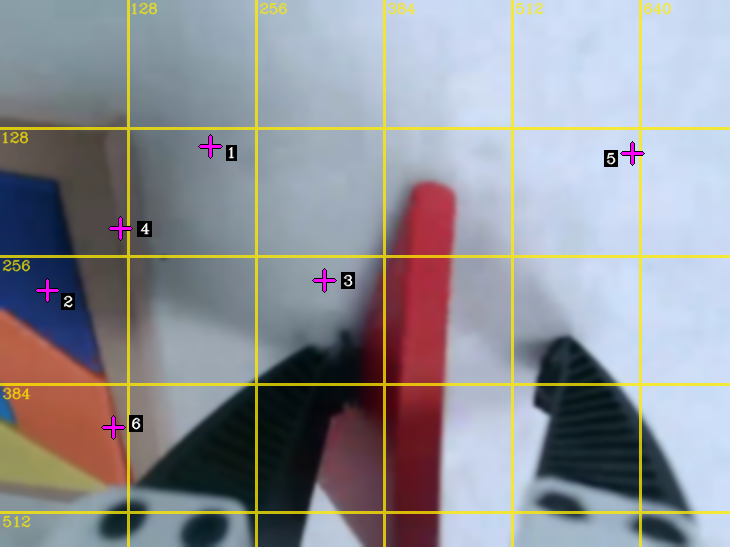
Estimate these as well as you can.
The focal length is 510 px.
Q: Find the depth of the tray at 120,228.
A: 91 mm
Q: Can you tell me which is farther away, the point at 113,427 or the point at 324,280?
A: The point at 113,427
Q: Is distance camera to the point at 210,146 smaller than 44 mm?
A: No
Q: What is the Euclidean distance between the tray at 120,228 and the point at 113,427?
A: 60 mm
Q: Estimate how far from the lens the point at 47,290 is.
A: 99 mm
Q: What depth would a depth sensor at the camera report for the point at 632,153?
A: 83 mm
